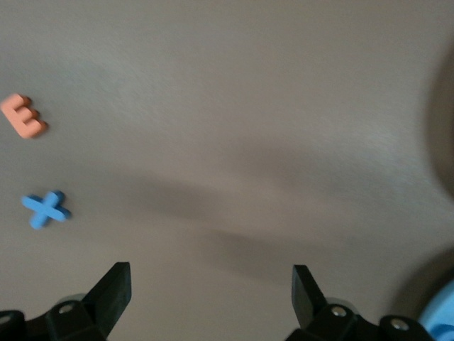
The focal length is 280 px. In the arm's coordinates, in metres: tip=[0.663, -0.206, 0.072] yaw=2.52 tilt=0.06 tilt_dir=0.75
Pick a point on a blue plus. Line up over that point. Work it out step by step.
Blue plus: at (47, 209)
Going straight down, the gripper lands at: (218, 231)
Offset right in the image ≈ -0.144 m
Offset up in the image ≈ 0.025 m
Image right, in the arm's axes = (cos(yaw), sin(yaw)) = (cos(2.52), sin(2.52)) = (-0.813, 0.582)
Image up, in the arm's axes = (-sin(yaw), cos(yaw)) = (-0.582, -0.813)
Move = offset right × image right + offset up × image up = -0.144 × (-0.813, 0.582) + 0.025 × (-0.582, -0.813) = (0.103, -0.104) m
Goal = tip + move = (0.663, -0.206) + (0.103, -0.104) = (0.766, -0.310) m
Distance to move = √(0.103² + (-0.104)²) = 0.146 m
Lined up already (within 0.02 m)? 0.146 ≥ 0.02, so no
